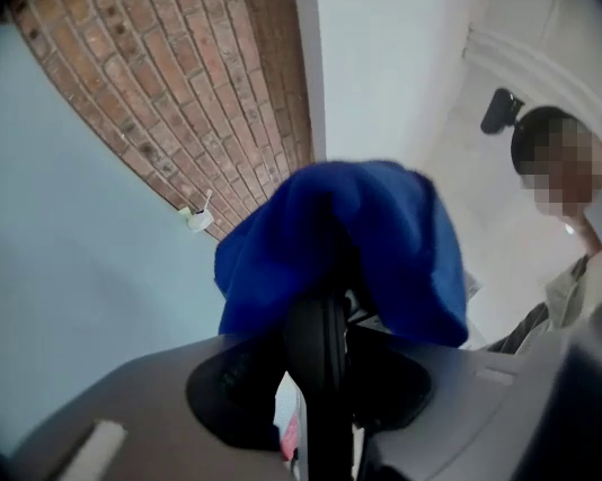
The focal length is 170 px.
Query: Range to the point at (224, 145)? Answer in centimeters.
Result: Its depth is about 56.8 centimeters.
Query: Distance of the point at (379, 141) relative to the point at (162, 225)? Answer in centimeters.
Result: Straight line: 110.9 centimeters.
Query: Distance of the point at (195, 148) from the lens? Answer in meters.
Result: Approximately 0.505 meters.
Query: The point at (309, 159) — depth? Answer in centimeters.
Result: Looks like 89.1 centimeters.
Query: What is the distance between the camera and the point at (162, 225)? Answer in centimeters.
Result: It's roughly 45.3 centimeters from the lens.
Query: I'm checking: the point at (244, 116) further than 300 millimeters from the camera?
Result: yep
